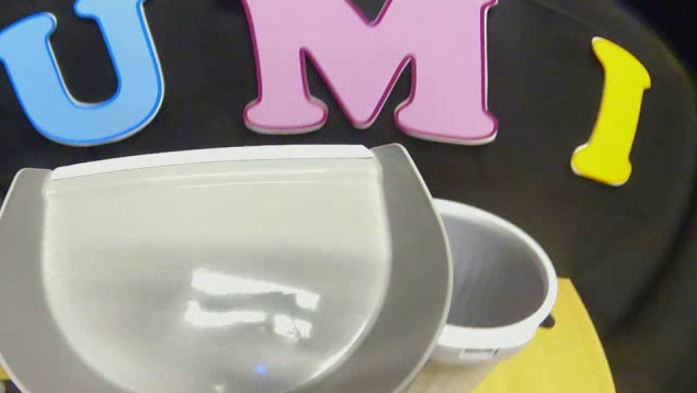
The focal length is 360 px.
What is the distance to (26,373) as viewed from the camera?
6.2 cm

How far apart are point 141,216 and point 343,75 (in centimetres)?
39.3

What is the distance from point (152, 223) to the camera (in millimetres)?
134

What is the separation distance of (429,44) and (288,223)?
40.9 cm

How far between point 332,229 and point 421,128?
1.324 feet

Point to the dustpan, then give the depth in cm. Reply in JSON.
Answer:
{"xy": [215, 287], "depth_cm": 13.1}

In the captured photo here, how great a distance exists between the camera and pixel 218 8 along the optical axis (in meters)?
0.40

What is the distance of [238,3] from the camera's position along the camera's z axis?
0.40 m

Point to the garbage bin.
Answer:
(483, 304)

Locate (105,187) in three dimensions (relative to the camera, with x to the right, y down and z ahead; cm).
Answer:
(-10.9, -1.0, 13.4)

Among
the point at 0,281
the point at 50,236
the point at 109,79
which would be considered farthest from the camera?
the point at 109,79

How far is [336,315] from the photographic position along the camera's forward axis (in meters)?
0.14

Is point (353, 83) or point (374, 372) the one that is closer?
point (374, 372)

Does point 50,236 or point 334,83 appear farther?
point 334,83

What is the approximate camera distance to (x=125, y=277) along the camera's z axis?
0.12 m

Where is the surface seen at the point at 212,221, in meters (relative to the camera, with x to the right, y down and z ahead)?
(-0.058, 0.011, 0.142)

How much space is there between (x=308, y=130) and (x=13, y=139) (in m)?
0.53

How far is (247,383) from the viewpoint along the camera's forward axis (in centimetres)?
11.1

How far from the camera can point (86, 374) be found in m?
0.09
